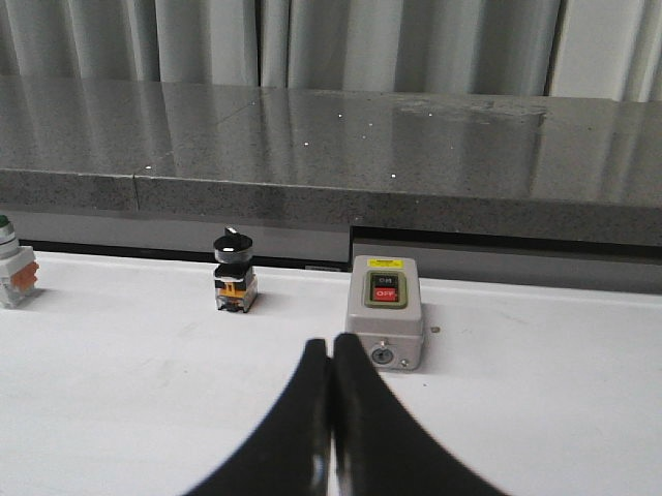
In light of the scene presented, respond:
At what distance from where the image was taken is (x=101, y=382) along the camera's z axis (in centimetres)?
38.2

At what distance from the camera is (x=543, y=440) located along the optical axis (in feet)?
1.111

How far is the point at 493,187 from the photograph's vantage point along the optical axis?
1.672 ft

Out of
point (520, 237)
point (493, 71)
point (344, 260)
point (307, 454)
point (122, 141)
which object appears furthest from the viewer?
point (493, 71)

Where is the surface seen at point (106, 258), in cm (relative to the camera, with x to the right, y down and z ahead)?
(-24.3, 2.5, 56.2)

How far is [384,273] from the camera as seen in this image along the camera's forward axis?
0.435 meters

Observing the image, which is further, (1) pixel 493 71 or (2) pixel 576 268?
(1) pixel 493 71

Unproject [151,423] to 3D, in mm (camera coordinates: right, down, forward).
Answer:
(-119, 127, 347)

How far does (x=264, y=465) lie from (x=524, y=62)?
3.718ft

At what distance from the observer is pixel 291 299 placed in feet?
1.625

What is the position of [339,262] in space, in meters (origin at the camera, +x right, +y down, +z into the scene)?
(0.013, 0.030, 0.556)

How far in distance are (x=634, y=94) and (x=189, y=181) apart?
36.46 inches

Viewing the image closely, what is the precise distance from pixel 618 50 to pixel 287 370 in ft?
3.139

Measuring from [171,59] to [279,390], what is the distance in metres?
0.938

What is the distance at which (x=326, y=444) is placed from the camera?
74 mm

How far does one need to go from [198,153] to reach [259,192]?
13.7 cm

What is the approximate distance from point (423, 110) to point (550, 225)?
18.10 inches

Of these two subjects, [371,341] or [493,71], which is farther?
[493,71]

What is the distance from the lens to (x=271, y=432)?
0.075 meters

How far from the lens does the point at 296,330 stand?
0.449m

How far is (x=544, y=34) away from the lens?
3.327ft

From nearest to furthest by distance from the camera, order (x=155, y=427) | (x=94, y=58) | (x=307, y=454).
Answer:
(x=307, y=454), (x=155, y=427), (x=94, y=58)

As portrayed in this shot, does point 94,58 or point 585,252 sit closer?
point 585,252
